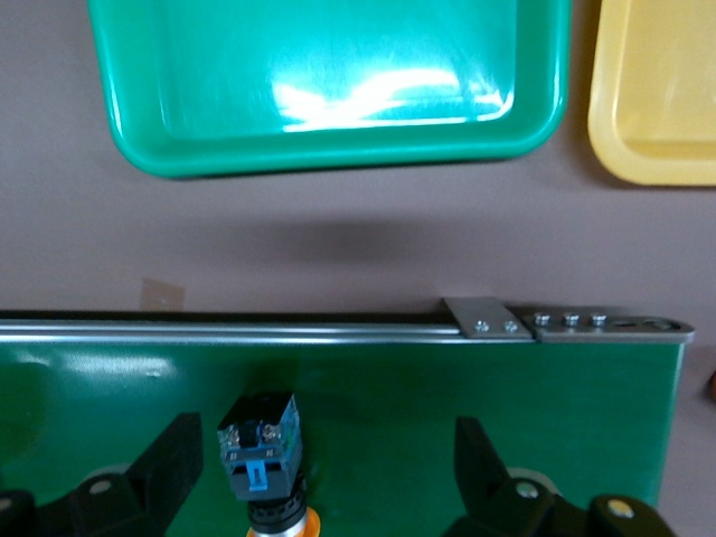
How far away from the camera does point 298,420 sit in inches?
8.88

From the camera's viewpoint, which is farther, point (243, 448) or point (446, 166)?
point (446, 166)

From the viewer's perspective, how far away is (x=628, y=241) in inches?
10.58

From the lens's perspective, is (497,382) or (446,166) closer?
(497,382)

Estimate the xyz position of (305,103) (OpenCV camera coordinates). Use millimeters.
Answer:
(-33, -100, 258)

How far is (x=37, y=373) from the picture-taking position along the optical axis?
0.742ft

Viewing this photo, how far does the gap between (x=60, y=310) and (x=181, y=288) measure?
0.290 feet

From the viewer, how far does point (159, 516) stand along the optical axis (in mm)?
118

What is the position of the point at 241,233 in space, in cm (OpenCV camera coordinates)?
(-7.7, -2.4, 27.8)

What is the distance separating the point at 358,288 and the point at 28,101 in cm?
23.4

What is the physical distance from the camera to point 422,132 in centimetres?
25.0

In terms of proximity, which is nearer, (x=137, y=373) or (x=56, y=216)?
(x=137, y=373)

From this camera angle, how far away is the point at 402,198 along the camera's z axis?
26.9cm

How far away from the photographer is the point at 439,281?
0.280m

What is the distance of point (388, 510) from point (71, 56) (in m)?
0.323

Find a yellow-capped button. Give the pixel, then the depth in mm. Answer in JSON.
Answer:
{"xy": [262, 449], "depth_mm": 192}

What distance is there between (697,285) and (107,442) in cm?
36.5

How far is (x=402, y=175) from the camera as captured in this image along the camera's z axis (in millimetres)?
265
